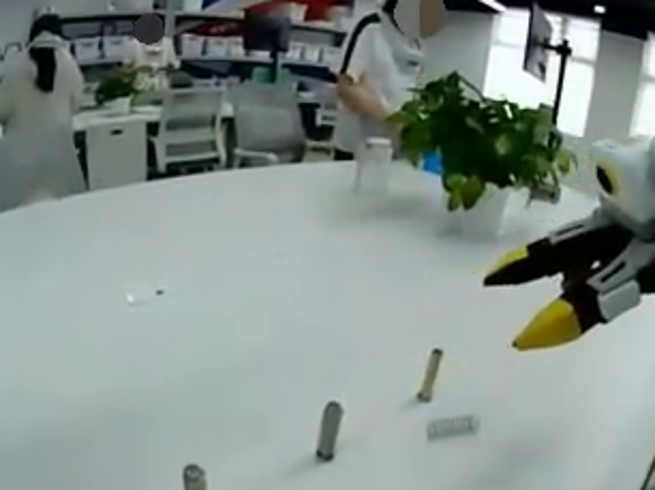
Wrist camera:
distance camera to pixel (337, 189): 118.5 cm.
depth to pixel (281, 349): 48.8 cm.
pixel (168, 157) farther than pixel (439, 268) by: 217.9 cm.
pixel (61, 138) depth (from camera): 123.5 cm.
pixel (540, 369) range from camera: 49.8 cm.
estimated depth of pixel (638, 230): 27.0 cm.
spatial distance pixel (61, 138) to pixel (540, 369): 141.6 cm.
